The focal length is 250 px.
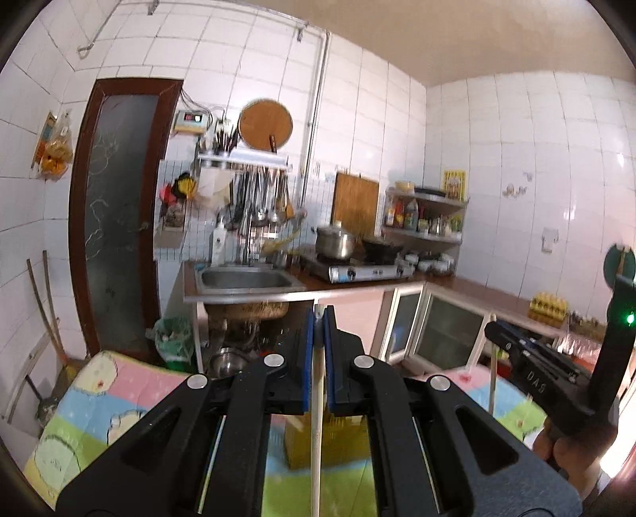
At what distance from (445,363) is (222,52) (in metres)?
2.64

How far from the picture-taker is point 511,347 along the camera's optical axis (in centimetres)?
14.4

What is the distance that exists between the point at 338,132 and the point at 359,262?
3.261ft

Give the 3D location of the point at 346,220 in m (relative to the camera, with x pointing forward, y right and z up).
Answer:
(1.863, 0.214, 0.248)

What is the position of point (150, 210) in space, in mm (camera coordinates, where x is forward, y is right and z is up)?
(1189, -990, 250)

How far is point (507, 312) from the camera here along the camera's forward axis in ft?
3.66

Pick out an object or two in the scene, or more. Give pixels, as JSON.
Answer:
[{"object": "colorful blanket", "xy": [119, 398]}, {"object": "chopstick", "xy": [316, 418]}]

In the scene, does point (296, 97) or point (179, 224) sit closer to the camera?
point (179, 224)

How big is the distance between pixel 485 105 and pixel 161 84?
8.560ft

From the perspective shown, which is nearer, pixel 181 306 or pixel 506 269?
pixel 181 306

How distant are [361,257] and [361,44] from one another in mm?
1909

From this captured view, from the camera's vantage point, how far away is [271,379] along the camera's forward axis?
7.0cm

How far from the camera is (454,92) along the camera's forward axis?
6.046 ft

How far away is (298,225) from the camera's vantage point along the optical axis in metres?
1.63

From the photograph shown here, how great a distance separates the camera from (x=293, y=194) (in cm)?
160.6

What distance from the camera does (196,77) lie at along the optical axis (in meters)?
1.11

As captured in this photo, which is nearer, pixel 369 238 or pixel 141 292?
pixel 141 292

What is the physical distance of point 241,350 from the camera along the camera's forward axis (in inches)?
51.70
